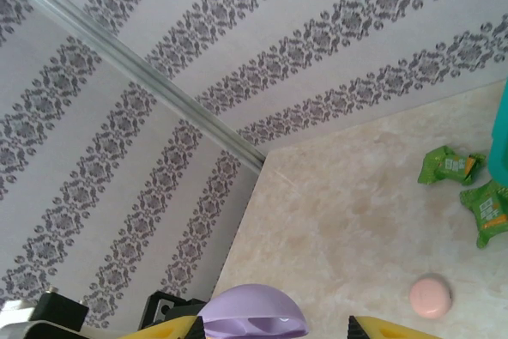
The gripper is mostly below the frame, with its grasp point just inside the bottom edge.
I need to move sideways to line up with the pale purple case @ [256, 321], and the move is 0.3 inches to the left.
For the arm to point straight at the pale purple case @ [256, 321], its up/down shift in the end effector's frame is 0.9 inches down.
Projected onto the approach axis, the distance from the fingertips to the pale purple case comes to 1.1 inches.
